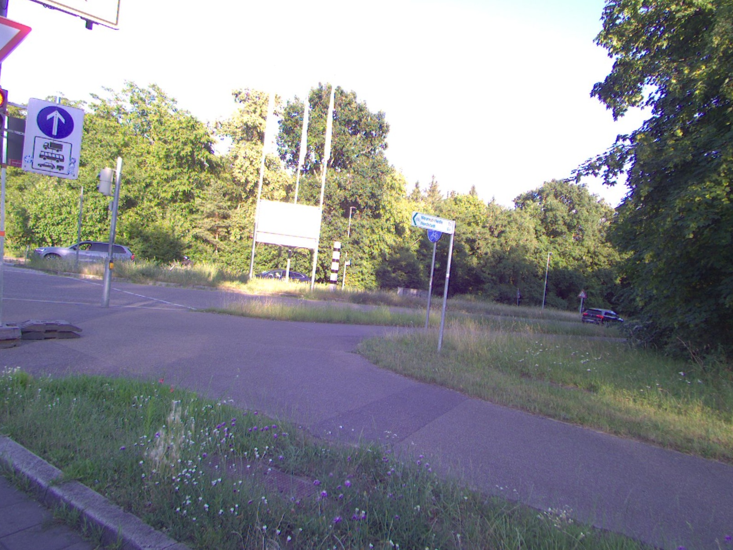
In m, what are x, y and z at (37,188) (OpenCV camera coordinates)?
(-27.65, -6.97, 38.41)

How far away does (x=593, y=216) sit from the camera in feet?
243

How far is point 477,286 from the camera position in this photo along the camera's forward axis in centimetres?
7275

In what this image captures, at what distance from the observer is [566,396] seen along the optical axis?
611cm

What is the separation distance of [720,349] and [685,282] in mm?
1553

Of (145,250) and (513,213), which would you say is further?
(513,213)

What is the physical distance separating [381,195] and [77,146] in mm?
47032

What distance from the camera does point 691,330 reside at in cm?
1027

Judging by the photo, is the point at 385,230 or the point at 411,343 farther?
the point at 385,230

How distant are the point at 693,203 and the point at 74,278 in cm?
2011

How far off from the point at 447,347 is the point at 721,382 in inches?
184

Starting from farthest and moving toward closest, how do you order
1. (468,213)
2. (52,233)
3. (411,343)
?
(468,213)
(52,233)
(411,343)

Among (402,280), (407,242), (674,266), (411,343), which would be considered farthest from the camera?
(407,242)

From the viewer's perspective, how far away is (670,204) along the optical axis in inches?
331

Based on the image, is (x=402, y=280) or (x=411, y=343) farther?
(x=402, y=280)

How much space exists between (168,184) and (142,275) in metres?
34.2

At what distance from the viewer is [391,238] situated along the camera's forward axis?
180ft

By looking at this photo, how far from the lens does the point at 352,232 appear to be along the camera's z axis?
48.6m

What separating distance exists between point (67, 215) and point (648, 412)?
43.3 metres

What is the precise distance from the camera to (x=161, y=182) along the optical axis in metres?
47.7

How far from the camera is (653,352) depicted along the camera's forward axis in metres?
11.9

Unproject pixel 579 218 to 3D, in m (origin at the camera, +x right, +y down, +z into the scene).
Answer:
(33.23, -8.39, 70.38)

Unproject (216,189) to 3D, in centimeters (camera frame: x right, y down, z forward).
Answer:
(-1501, -819, 4571)
